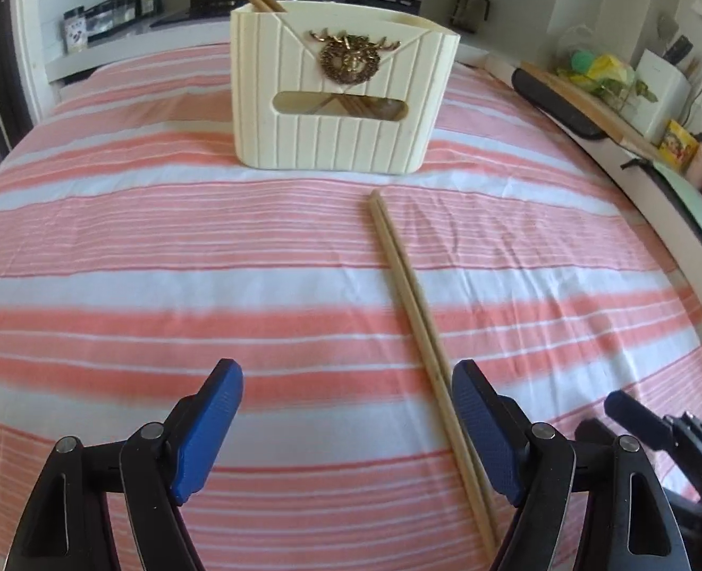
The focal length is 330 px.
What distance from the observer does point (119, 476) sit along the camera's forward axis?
0.056 metres

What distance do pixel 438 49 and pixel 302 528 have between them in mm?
278

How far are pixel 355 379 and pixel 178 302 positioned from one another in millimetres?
102

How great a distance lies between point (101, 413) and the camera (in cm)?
11.6

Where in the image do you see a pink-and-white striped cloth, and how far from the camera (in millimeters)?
[135,255], 173 millimeters

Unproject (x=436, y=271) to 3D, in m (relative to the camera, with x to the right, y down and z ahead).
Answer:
(0.054, -0.009, 0.201)

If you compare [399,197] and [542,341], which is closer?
[542,341]

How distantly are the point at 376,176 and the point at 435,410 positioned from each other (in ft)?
0.601

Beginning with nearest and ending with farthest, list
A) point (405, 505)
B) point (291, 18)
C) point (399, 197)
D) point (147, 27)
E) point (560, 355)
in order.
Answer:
point (405, 505), point (291, 18), point (560, 355), point (399, 197), point (147, 27)

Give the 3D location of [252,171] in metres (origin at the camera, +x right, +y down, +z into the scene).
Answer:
(-0.077, -0.089, 0.236)

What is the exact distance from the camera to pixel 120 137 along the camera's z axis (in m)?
0.248

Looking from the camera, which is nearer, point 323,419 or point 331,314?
point 323,419

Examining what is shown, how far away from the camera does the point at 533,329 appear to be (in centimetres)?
18.6

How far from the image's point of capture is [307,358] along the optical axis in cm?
15.5

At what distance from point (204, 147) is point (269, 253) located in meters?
0.141

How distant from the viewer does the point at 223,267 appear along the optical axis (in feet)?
0.587

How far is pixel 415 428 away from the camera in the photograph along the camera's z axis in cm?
14.0

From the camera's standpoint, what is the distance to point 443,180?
0.866ft

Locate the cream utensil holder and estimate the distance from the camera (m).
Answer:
[343,95], 0.201 m
